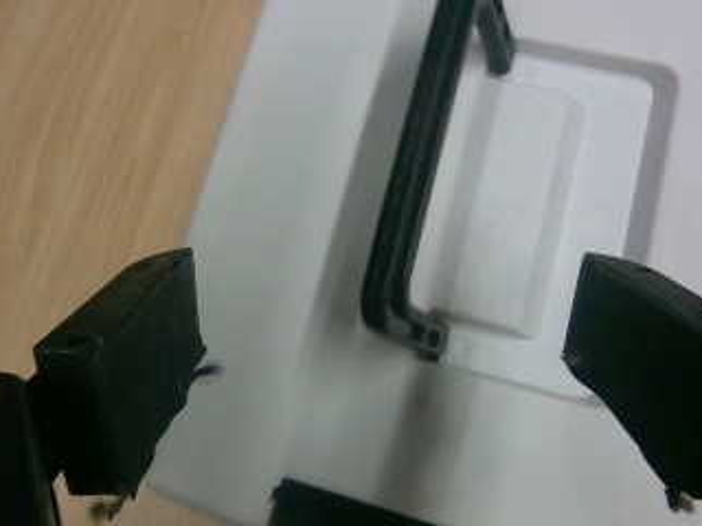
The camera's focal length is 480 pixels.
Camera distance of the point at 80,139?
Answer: 12.8 inches.
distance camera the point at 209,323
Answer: 5.8 inches.
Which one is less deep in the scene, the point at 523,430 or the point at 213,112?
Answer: The point at 523,430.
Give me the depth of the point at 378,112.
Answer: 6.2 inches.
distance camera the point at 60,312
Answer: 12.0 inches.
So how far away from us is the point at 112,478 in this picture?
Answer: 2.7 inches.
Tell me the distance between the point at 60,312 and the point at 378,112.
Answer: 10.2 inches.
